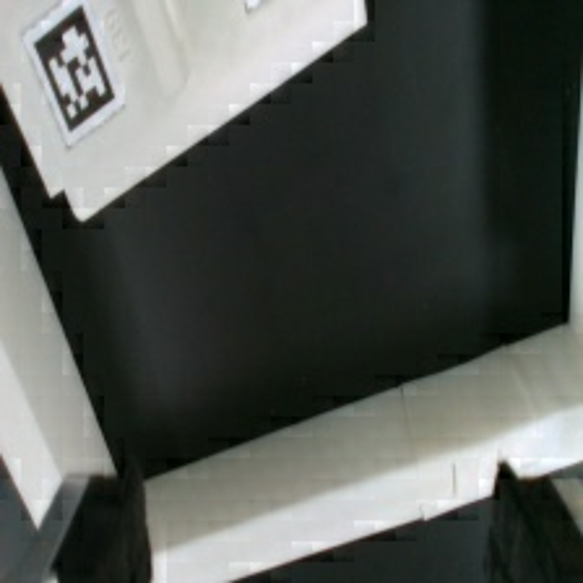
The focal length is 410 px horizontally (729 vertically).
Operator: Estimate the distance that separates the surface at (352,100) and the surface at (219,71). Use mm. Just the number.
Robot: 53
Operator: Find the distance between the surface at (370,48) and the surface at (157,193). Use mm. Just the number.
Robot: 94
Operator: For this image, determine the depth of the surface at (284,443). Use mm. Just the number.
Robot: 210
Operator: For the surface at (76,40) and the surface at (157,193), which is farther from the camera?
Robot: surface at (157,193)
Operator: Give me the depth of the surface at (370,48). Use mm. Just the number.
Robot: 159
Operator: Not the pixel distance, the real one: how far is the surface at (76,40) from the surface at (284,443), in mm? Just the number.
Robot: 135
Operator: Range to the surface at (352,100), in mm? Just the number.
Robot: 165
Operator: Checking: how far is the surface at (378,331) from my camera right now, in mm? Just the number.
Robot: 198
